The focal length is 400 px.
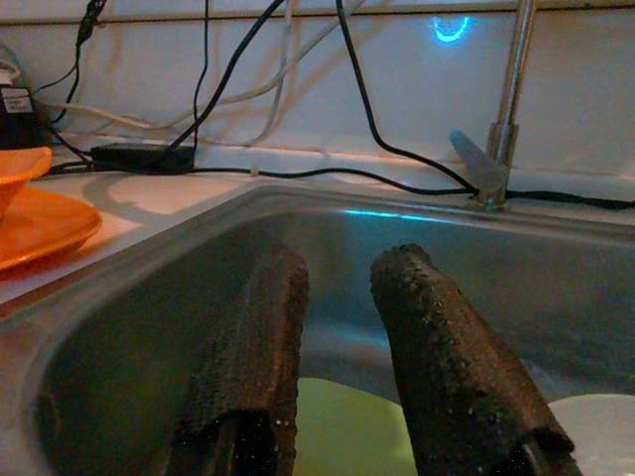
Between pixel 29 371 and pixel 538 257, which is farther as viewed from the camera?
pixel 538 257

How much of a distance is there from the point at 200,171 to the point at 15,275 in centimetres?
30.4

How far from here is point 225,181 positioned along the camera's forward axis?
0.51 metres

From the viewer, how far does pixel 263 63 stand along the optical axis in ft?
1.61

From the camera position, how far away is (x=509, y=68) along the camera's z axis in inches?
15.06

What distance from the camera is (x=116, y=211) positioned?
15.64 inches

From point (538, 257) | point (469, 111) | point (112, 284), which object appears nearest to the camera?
point (112, 284)

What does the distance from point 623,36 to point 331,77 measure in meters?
0.29

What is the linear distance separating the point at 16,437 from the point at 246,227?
10.12 inches

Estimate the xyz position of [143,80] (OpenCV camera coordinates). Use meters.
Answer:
(-0.248, -0.217, 0.563)

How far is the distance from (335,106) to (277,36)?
0.11 meters

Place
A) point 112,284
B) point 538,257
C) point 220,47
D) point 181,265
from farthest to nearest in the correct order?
1. point 220,47
2. point 538,257
3. point 181,265
4. point 112,284

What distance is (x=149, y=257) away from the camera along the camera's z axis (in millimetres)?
302

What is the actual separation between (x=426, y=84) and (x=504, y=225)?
0.18m

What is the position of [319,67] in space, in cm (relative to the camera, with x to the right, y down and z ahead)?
(0.3, -19.7, 47.3)

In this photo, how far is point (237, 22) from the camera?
48.5cm

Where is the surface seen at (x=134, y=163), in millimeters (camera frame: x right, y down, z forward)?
(-253, -97, 549)

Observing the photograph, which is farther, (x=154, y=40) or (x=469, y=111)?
(x=154, y=40)

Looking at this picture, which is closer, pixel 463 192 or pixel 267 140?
pixel 463 192

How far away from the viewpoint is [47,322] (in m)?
0.22

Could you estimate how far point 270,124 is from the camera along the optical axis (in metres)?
0.53

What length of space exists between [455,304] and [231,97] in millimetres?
497

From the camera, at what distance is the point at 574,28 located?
15.19 inches
